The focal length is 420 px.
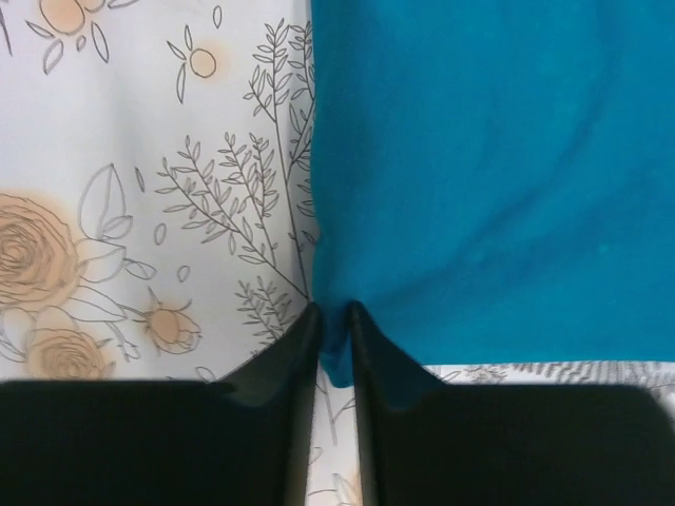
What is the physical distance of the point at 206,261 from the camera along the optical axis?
14.4cm

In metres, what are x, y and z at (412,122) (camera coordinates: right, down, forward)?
(0.024, -0.044, 0.135)

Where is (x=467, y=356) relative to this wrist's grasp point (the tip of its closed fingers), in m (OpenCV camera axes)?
(0.052, 0.019, 0.010)

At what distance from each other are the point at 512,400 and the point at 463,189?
11.7cm

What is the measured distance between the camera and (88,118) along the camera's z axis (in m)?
0.13

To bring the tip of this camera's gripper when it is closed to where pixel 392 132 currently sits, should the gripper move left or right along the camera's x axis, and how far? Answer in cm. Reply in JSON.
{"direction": "right", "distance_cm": 1.9}

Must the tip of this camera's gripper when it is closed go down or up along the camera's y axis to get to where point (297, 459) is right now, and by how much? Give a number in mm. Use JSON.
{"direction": "down", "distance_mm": 19}

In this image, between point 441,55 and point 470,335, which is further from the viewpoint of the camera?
point 470,335

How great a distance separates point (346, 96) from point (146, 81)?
0.06 meters

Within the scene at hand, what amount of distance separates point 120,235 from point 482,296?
0.420ft

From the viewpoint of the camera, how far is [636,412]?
0.03 metres

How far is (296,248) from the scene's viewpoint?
0.15 metres

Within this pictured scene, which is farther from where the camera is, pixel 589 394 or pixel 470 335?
pixel 470 335

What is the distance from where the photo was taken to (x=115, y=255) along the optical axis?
0.14 meters

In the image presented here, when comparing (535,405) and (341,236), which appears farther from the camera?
(341,236)

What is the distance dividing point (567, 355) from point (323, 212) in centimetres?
11.3

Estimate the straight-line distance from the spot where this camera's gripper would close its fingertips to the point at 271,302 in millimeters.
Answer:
23

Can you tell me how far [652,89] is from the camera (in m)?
0.14

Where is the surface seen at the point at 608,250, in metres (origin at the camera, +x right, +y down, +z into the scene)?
(0.098, -0.003, 0.149)

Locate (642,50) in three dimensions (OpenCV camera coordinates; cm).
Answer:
(10.1, -6.9, 13.6)

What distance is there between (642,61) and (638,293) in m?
0.08

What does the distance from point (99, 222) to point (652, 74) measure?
0.628 ft

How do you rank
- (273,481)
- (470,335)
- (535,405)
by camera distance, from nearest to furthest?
1. (535,405)
2. (273,481)
3. (470,335)

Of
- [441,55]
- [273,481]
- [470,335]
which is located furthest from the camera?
[470,335]

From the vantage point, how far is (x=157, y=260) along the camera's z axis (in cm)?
14.2

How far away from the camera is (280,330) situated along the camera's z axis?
15.3 centimetres

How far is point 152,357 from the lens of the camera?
0.15 metres
